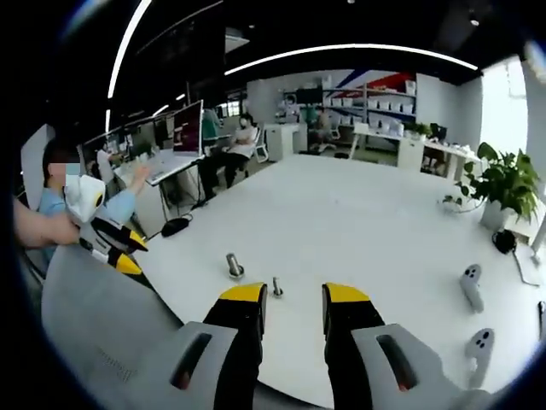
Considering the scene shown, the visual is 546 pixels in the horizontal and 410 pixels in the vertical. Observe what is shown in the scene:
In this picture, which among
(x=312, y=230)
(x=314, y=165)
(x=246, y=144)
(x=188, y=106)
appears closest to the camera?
(x=312, y=230)

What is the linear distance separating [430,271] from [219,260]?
0.535 metres

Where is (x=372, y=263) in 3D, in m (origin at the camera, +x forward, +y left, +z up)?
(0.380, -0.204, -0.136)

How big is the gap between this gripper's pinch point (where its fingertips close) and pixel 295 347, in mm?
206

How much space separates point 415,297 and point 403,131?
3464mm

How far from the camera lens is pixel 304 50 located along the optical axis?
339.6 cm

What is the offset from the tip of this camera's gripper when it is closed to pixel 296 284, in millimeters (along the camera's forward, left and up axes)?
(225, -10, -109)

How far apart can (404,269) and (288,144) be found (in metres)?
3.794

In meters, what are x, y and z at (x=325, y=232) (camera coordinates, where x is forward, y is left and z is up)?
(0.498, -0.110, -0.075)

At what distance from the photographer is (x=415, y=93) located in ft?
11.129

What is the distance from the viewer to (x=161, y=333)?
0.744 feet

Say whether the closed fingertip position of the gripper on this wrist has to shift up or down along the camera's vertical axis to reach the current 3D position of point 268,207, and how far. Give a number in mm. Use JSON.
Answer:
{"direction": "up", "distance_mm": 52}

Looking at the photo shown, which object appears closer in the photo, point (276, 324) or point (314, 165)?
point (276, 324)

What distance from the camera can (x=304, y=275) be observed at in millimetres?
374

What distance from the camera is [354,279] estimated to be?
34.8 centimetres

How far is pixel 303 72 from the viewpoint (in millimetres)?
4834

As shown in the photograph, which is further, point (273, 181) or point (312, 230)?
point (273, 181)

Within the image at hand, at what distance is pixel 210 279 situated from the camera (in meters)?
0.368

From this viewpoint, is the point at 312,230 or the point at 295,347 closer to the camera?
the point at 295,347

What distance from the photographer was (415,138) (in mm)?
2470

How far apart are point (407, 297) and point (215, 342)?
384 millimetres

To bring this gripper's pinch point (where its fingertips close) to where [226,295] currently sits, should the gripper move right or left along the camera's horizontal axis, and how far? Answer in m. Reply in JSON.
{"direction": "left", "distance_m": 0.045}

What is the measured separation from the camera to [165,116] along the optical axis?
4258mm

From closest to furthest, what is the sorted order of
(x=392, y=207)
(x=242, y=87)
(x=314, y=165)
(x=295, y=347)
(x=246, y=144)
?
(x=295, y=347), (x=392, y=207), (x=314, y=165), (x=246, y=144), (x=242, y=87)

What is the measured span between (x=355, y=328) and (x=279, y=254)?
1.261 ft

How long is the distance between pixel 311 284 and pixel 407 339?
32.7 cm

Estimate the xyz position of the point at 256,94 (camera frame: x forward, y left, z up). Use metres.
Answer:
(5.309, 1.032, 3.831)
